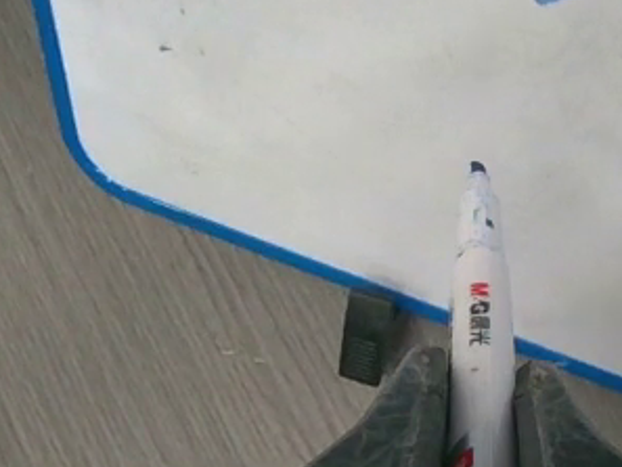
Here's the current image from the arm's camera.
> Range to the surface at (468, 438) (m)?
0.116 m
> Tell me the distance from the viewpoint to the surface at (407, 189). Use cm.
23.6 cm
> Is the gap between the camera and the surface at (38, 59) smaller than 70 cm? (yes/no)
yes
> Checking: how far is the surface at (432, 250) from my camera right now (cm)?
24.3 cm
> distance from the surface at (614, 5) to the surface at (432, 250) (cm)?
9.4 cm
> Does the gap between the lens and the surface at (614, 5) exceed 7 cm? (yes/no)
yes
